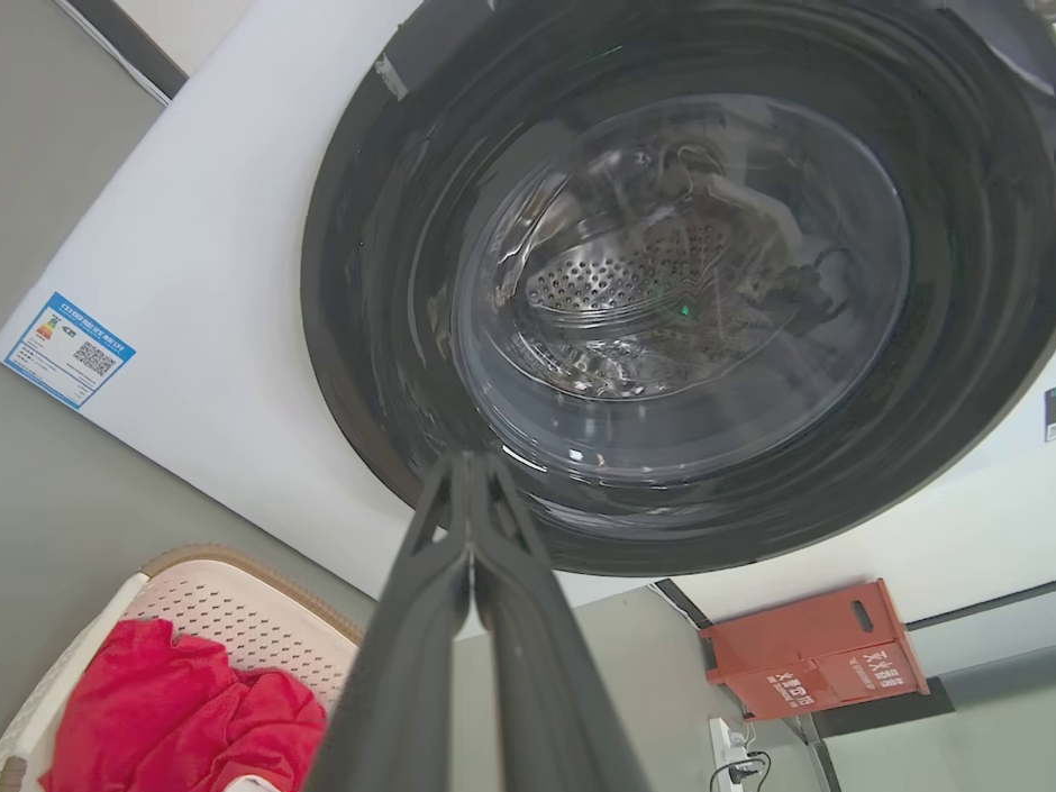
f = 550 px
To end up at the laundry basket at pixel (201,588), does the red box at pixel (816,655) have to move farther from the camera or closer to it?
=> closer
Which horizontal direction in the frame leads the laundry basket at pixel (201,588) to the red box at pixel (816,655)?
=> right
